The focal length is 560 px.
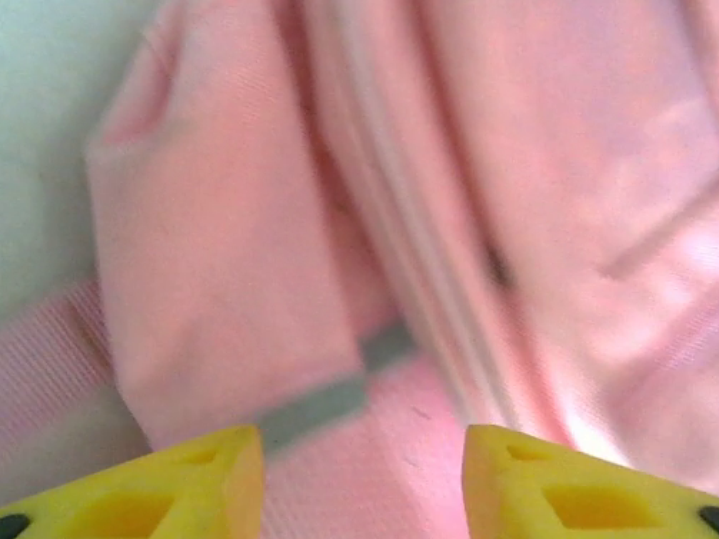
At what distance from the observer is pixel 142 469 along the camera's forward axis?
0.08 meters

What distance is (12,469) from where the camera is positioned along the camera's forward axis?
0.11m

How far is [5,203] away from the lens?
11.1 cm

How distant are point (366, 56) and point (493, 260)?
0.160 ft

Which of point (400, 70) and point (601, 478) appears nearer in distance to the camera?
point (601, 478)

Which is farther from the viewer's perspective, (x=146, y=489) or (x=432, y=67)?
(x=432, y=67)

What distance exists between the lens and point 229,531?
7.6cm

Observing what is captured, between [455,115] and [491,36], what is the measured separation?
1.7 cm

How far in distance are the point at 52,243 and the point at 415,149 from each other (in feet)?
0.26

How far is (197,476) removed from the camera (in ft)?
0.24

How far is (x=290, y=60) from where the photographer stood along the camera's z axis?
0.12 metres

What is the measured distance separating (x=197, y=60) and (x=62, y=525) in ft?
0.27

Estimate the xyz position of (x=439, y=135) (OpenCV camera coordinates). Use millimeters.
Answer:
(16, -26, 110)

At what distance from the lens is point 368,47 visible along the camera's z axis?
0.10 m

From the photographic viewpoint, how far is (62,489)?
0.07 m

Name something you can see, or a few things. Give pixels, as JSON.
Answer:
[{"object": "bag", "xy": [566, 160]}]

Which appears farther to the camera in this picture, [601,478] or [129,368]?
[129,368]

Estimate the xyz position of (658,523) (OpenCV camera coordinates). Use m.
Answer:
(0.033, 0.028, 0.063)
